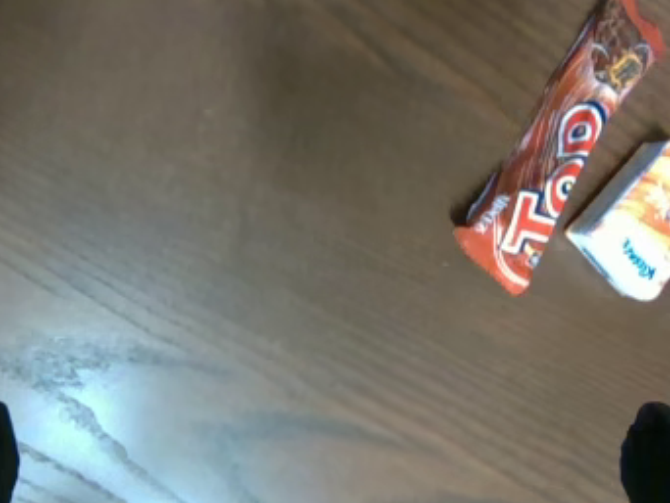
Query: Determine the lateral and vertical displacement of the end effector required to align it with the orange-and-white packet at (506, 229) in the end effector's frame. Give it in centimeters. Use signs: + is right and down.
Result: [9.6, 7.9]
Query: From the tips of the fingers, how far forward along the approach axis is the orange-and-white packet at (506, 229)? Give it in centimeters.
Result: 21.7
